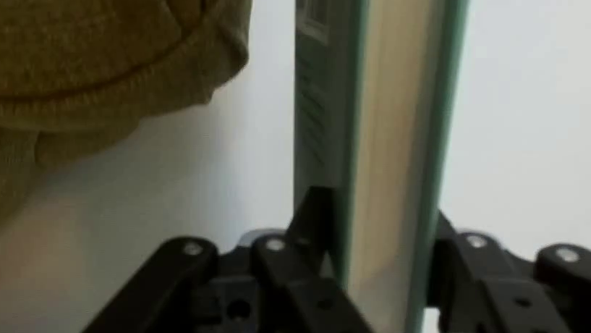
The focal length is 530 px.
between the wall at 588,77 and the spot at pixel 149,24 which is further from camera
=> The wall at 588,77.
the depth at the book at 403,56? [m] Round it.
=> Around 0.13m.
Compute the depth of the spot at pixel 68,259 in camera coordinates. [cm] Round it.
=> Around 43cm.
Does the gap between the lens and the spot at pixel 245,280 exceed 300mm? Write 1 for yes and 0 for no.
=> 0
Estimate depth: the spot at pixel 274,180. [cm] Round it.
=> Around 44cm.
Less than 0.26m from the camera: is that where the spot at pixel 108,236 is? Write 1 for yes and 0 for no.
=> 0
